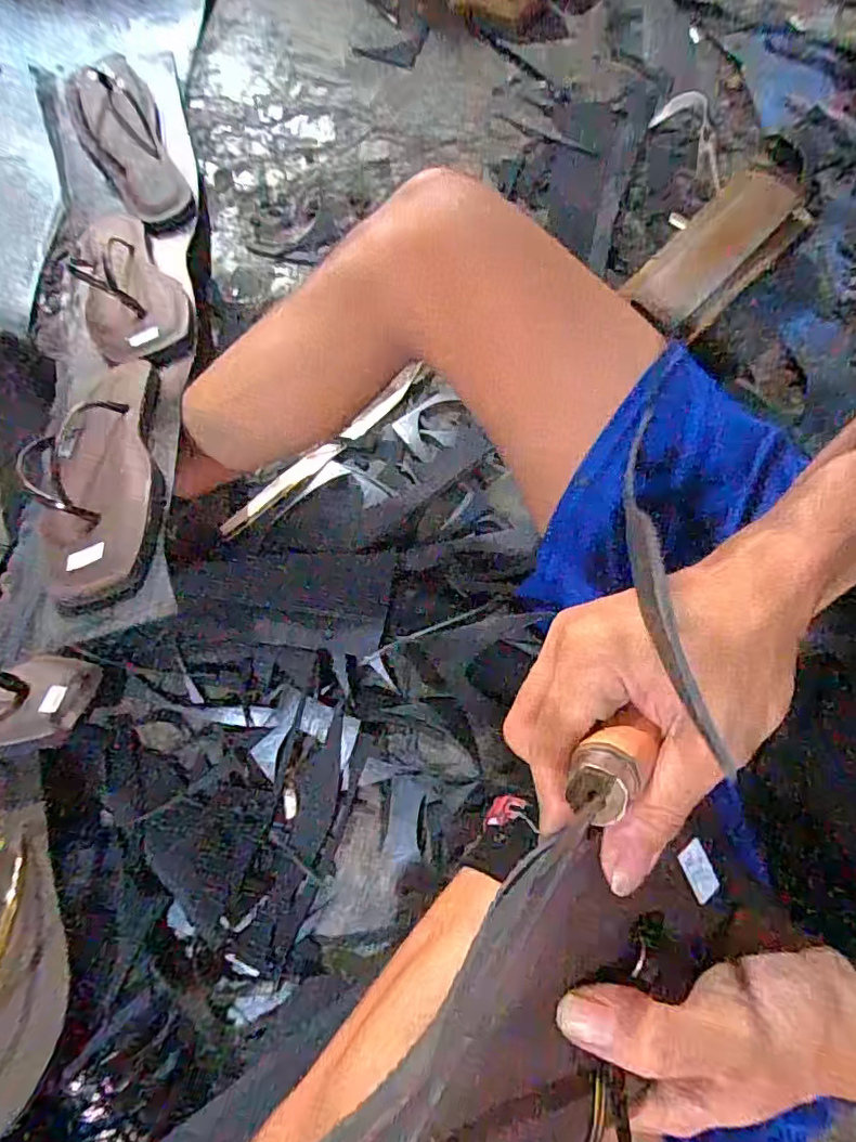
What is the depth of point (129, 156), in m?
0.625
